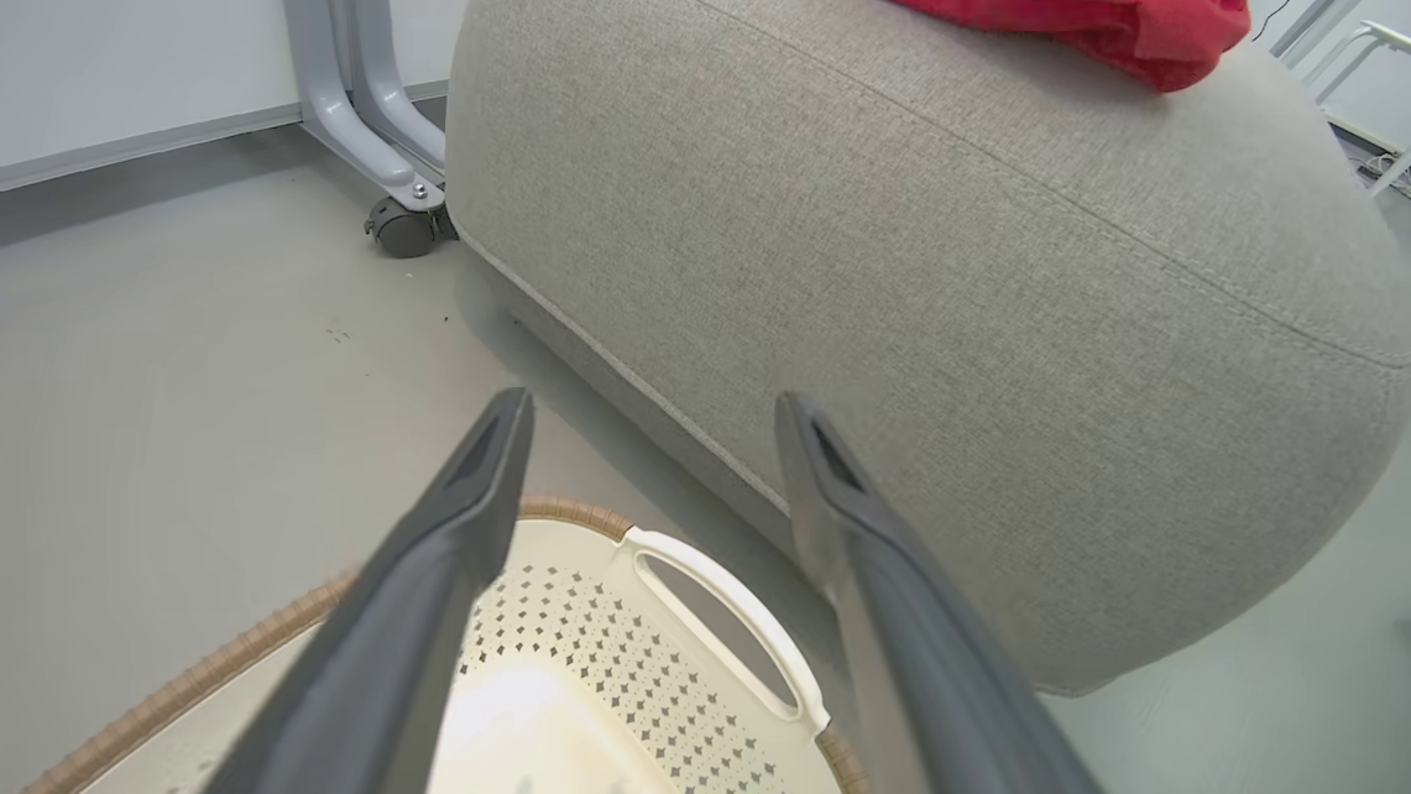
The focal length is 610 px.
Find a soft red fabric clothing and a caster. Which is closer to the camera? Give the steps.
Soft red fabric clothing: at (1144, 9), depth ~ 22.1 cm
Caster: at (402, 228), depth ~ 58.9 cm
Comparison: 22.1 < 58.9
Answer: soft red fabric clothing
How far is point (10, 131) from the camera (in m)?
0.45
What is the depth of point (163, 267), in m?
0.53
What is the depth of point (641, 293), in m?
0.36
